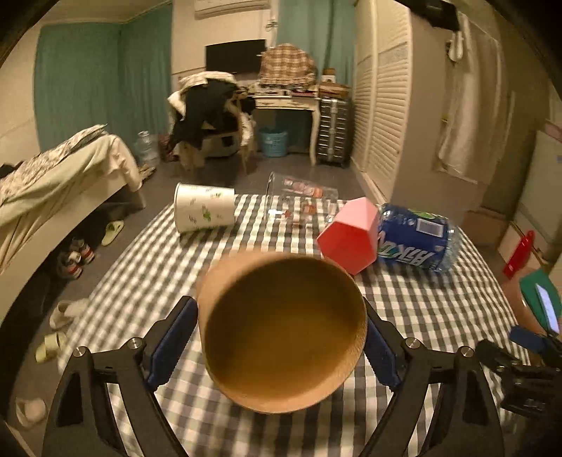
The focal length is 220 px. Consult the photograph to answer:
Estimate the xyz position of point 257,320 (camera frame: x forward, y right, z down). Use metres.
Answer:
(0.101, -0.008, 0.039)

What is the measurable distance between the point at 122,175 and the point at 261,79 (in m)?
1.683

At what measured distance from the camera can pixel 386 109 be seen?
111.8cm

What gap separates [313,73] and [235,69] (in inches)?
34.30

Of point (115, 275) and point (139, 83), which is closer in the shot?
point (115, 275)

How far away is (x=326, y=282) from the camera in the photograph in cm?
10.0

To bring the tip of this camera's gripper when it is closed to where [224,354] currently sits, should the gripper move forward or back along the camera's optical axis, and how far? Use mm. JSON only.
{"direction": "back", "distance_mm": 40}

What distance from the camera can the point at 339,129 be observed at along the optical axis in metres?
1.827

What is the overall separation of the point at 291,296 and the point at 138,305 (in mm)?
187

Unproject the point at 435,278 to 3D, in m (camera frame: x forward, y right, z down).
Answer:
(0.220, 0.210, 0.050)

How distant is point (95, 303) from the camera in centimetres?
18.8

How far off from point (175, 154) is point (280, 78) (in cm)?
149.1

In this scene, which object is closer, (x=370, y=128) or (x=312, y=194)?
(x=312, y=194)

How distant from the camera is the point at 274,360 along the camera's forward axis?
9.6cm

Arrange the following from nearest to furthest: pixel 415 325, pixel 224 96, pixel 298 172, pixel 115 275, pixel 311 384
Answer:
pixel 311 384 → pixel 415 325 → pixel 115 275 → pixel 224 96 → pixel 298 172

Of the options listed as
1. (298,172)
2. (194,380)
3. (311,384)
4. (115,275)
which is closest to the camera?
(311,384)

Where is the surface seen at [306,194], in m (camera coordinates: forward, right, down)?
(0.278, 0.044, -0.061)

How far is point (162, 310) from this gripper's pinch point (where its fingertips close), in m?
0.136

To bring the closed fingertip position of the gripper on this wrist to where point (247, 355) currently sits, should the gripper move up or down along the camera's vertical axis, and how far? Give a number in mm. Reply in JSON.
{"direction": "down", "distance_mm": 21}

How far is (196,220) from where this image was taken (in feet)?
0.895

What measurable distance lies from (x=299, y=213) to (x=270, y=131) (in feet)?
7.415

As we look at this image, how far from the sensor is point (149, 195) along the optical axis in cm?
158.4

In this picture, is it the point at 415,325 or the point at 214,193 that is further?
the point at 214,193

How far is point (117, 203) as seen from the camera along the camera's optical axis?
1.392 metres

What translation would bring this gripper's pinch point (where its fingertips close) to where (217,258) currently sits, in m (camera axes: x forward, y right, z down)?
(0.129, -0.068, -0.012)

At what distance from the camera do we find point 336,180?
1790 mm

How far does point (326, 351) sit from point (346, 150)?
2.232 meters
